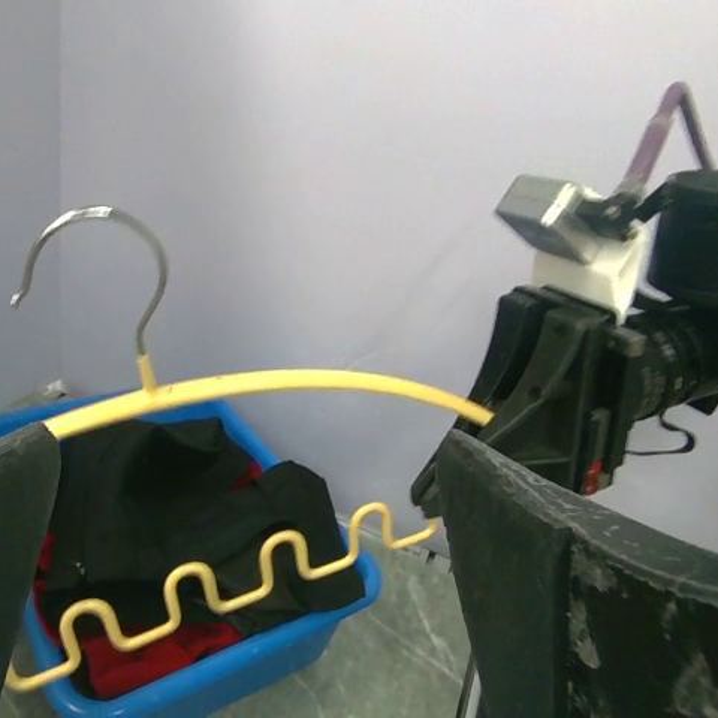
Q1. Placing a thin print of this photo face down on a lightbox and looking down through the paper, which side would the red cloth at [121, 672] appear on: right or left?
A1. right

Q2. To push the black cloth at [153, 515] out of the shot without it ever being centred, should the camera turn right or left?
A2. right

